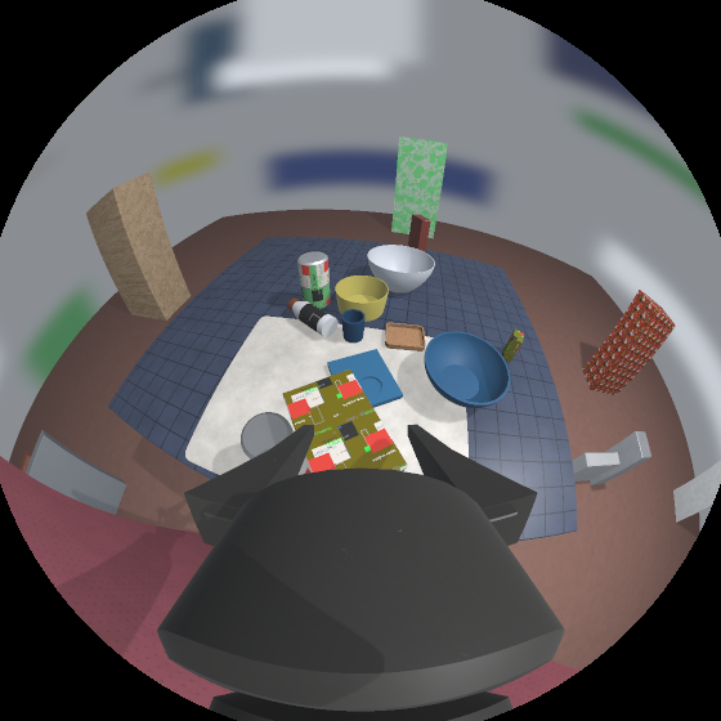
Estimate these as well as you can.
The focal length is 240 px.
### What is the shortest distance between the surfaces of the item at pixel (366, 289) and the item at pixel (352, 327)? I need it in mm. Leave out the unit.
21

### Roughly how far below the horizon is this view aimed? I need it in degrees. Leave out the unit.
49

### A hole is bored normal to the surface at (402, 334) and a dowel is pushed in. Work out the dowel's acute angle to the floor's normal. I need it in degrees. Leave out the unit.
2

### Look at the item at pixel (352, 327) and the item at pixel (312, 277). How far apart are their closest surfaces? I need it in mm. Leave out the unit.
95

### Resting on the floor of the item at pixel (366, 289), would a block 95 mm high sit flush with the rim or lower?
No.

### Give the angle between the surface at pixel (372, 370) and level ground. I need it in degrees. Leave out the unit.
1

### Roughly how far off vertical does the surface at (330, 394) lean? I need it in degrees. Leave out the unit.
90

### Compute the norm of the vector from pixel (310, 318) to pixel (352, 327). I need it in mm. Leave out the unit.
89

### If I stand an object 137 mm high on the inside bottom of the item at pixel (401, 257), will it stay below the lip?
No.

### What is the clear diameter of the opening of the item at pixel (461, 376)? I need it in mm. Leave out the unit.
151

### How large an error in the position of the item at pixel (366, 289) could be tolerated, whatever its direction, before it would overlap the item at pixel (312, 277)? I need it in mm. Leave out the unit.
17

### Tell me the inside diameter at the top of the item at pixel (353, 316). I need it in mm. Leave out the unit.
37

